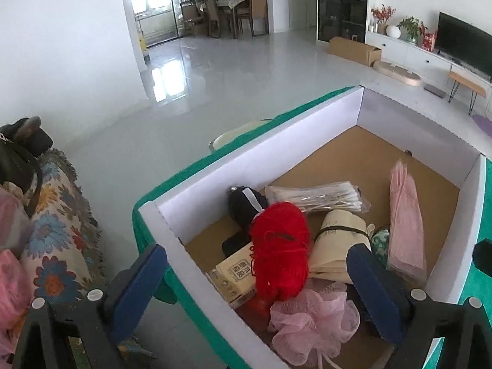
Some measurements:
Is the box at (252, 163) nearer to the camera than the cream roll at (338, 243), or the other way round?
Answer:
The cream roll.
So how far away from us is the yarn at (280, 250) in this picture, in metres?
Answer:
Approx. 0.229 m.
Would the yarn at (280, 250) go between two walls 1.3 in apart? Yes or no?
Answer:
No.
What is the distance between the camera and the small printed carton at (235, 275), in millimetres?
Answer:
Approx. 257 mm.
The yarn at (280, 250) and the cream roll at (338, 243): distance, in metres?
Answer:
Approx. 0.078 m.
